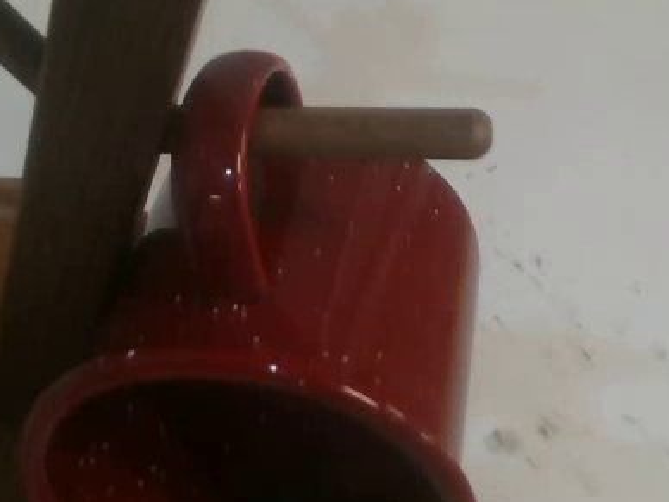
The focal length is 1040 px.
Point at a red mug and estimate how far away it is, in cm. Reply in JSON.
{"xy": [287, 332], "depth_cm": 19.5}
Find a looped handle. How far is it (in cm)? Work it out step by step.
Pixel: (237, 81)
Edges: (209, 286), (250, 52)
Size in pixels = sqrt((250 - 209)**2 + (286 - 52)**2) = 238 px
Real size ~ 4.7 cm
Depth = focal length * real size / size in pixels = 1040 * 4.7 / 238 = 20.5 cm
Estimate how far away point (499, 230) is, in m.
0.419
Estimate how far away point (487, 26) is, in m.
0.489
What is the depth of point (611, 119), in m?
0.485
